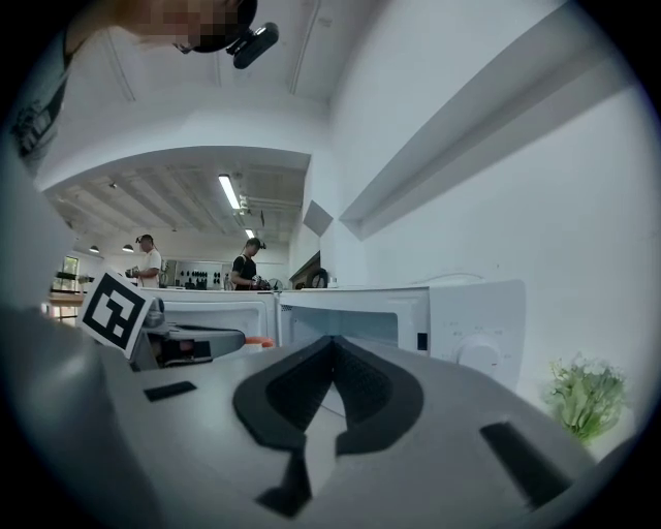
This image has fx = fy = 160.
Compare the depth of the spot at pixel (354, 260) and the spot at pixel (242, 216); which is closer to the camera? The spot at pixel (354, 260)
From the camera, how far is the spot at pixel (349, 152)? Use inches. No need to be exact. Roughly 34 inches
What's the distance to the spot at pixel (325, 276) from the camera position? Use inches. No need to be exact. Roughly 45 inches
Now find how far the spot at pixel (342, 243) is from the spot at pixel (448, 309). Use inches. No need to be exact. Roughly 36 inches
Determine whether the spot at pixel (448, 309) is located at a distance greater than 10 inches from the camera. Nope
